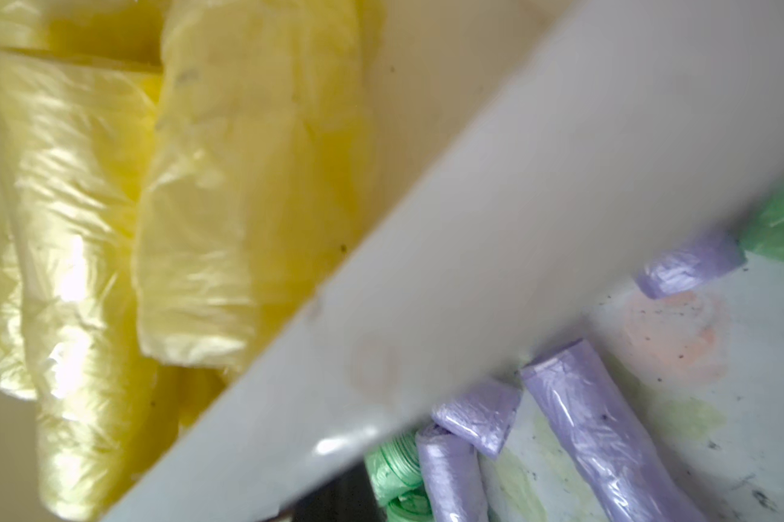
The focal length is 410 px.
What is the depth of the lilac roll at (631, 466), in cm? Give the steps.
Actual span ≈ 3.3 cm
Edge pixels: (595, 492), (656, 450)
Apparent span = √((656 − 595)² + (492 − 450)²) = 74 px
Depth = focal length × actual span / apparent span = 410 × 3.3 / 74 = 18.3 cm
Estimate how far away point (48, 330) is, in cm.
8.7
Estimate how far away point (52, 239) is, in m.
0.083
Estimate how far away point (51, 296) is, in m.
0.086
